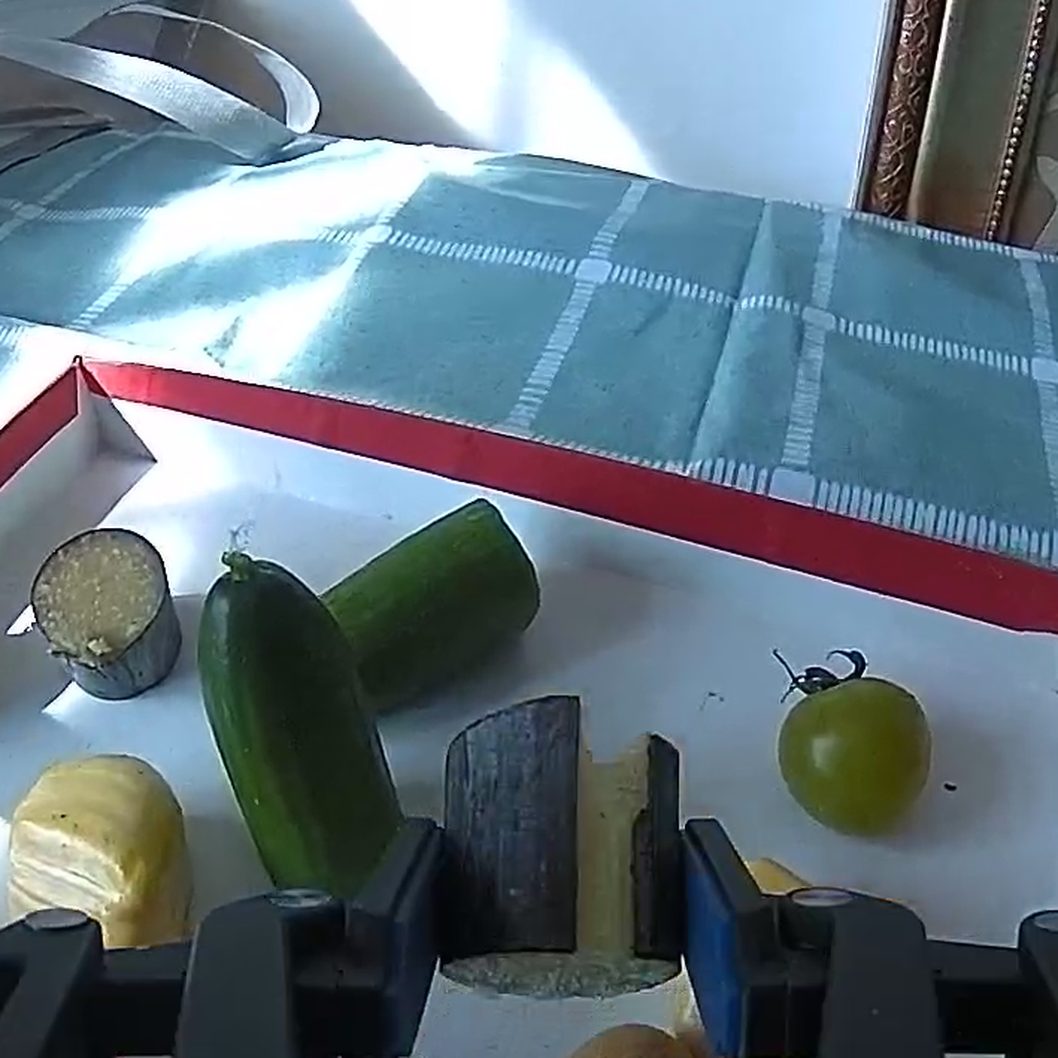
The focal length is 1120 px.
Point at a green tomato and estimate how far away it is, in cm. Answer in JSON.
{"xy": [854, 746], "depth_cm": 23.4}
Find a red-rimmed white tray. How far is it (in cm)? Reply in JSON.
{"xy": [681, 585], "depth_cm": 29.6}
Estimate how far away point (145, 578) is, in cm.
25.8
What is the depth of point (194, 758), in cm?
25.9
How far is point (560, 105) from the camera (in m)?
0.633
